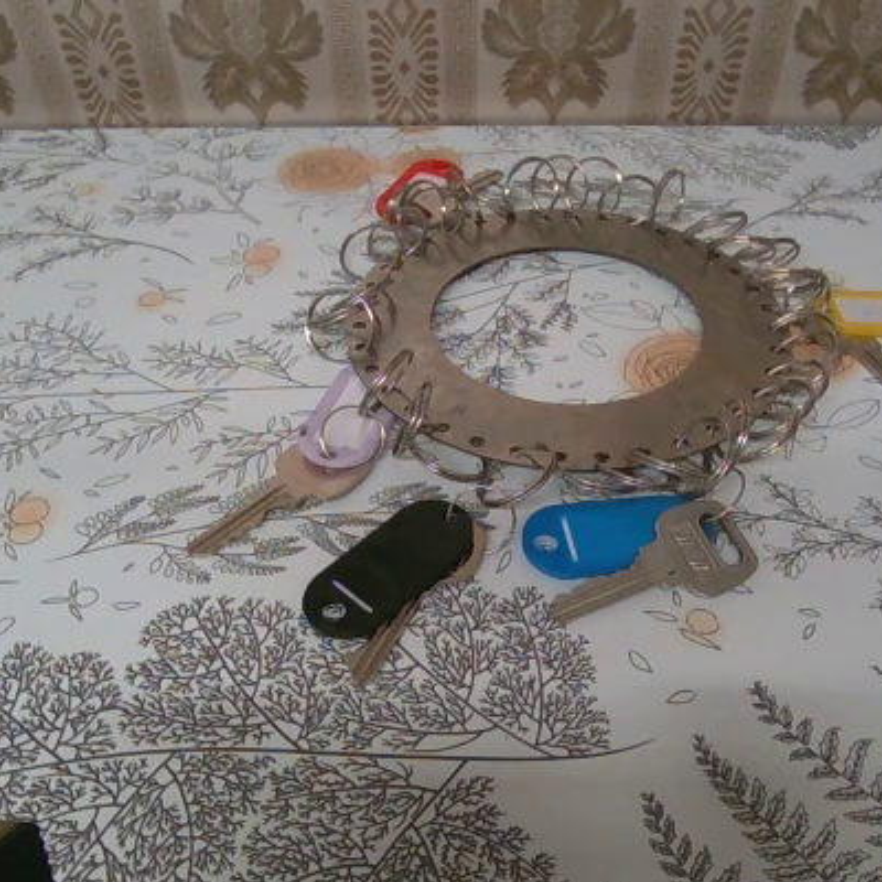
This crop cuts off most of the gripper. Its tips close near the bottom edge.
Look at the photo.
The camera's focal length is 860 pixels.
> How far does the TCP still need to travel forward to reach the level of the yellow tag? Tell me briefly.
0.215 meters more.
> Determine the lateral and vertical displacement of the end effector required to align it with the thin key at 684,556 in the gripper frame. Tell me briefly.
Go 0.055 meters right and 0.025 meters down.
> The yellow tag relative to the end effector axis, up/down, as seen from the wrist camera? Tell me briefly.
Around 0.016 meters up, I think.
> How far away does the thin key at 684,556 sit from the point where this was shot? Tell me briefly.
Somewhere near 0.213 meters.
